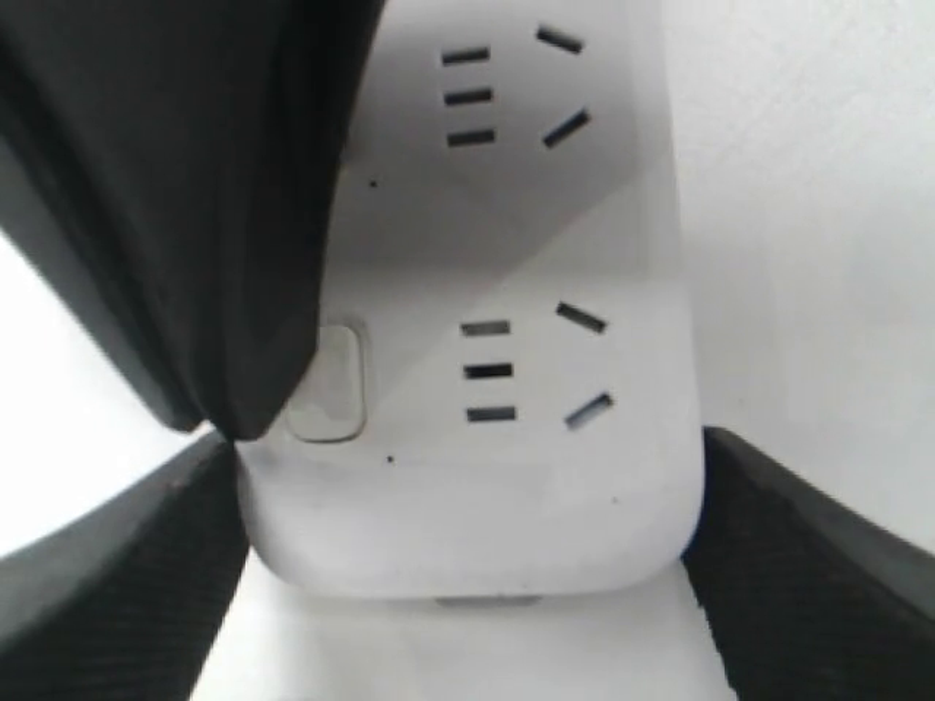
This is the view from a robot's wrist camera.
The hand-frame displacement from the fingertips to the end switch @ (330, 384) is 0.020 meters to the left, 0.028 meters up and 0.010 meters back.
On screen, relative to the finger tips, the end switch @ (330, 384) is higher.
